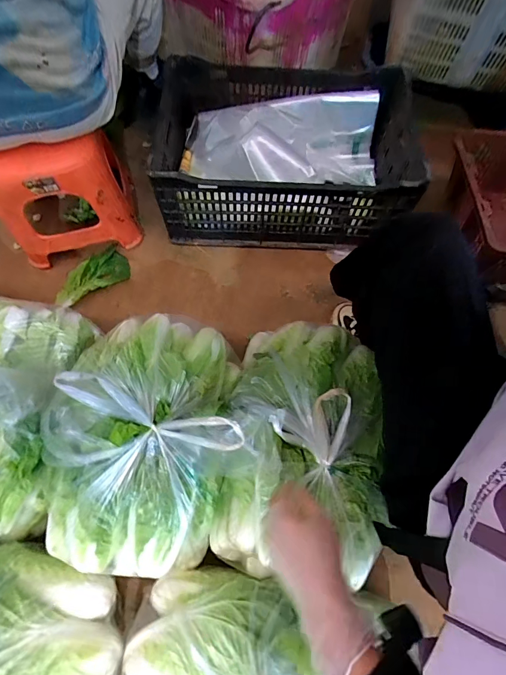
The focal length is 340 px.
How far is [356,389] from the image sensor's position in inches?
20.53

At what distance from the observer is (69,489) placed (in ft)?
1.607

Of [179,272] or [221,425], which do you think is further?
[179,272]

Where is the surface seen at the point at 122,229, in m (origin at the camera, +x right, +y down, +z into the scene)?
(-0.311, -0.257, 0.809)

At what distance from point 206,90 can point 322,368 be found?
32.49 inches

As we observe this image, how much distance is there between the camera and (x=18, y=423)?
498 mm

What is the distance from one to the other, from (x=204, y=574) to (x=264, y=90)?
3.531 feet

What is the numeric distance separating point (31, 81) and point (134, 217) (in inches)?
12.85

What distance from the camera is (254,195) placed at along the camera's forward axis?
74.1cm

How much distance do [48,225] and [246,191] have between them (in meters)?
0.449

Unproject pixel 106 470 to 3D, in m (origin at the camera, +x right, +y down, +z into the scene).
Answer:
(-0.211, 0.192, 0.489)

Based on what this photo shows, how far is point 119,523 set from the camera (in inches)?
19.07

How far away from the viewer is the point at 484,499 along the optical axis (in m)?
0.210

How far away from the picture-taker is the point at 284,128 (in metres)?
0.795

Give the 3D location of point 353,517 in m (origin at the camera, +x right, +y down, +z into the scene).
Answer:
(0.139, 0.250, 0.471)

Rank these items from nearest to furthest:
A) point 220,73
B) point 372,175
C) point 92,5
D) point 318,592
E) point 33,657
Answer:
point 318,592, point 33,657, point 92,5, point 220,73, point 372,175

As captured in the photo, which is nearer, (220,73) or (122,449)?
(122,449)

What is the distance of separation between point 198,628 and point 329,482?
26.9 cm

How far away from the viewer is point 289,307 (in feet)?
2.824

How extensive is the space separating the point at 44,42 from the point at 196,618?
0.871m

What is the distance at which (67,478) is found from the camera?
0.481 meters

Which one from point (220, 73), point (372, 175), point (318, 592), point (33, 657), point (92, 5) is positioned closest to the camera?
point (318, 592)

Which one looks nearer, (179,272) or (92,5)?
(92,5)
